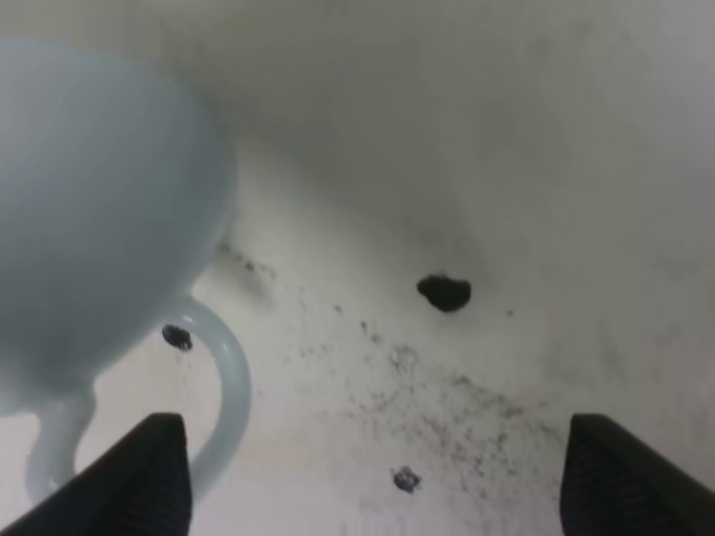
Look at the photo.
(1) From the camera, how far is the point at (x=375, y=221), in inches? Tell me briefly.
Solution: The point at (x=375, y=221) lies at roughly 5.8in from the camera.
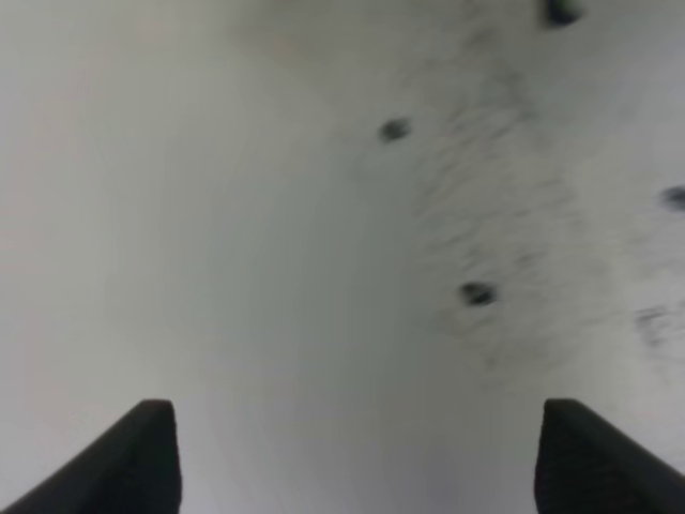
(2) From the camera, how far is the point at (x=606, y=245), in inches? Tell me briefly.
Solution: The point at (x=606, y=245) lies at roughly 8.3in from the camera.
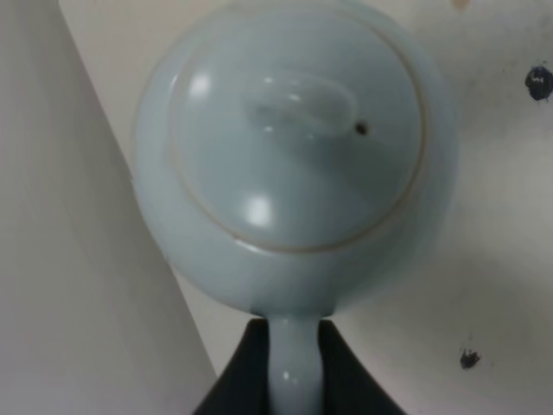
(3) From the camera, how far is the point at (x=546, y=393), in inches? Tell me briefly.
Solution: The point at (x=546, y=393) lies at roughly 7.9in from the camera.
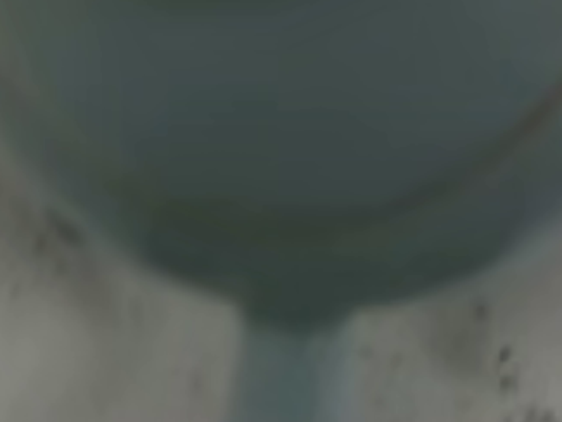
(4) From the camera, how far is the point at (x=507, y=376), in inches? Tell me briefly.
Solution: The point at (x=507, y=376) lies at roughly 6.2in from the camera.
